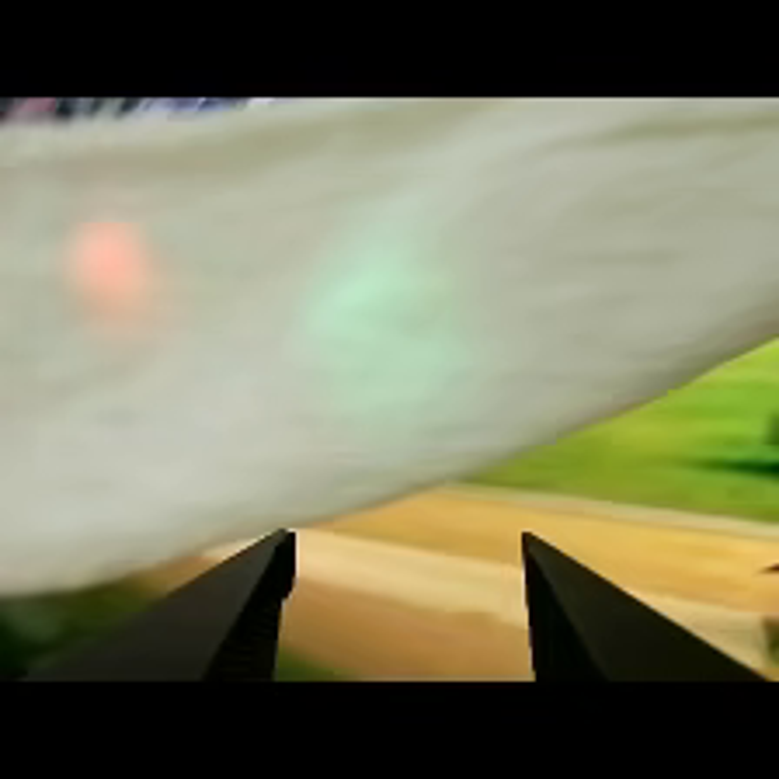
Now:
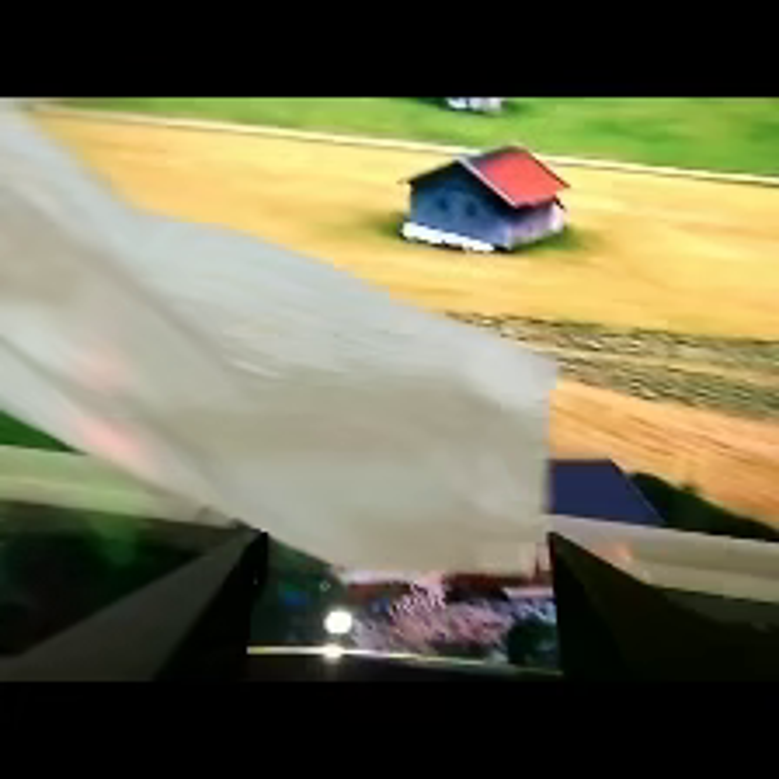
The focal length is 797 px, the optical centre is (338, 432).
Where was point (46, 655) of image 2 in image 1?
on the gripper
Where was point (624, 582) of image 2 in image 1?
on the gripper
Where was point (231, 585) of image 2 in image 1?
on the gripper
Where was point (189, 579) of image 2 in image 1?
on the gripper
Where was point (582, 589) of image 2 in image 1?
on the gripper
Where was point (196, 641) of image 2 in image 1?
on the gripper
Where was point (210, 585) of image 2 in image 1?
on the gripper
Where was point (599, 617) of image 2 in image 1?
on the gripper
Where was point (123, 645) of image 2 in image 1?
on the gripper
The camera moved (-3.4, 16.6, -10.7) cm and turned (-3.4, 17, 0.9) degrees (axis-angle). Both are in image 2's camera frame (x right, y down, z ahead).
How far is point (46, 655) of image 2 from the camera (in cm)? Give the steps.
Same point in image 1: it moves with the camera, so can't triangulate
Depth ≈ 11.0 cm
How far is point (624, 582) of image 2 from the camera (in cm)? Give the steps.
Same point in image 1: it moves with the camera, so can't triangulate
Depth ≈ 13.8 cm
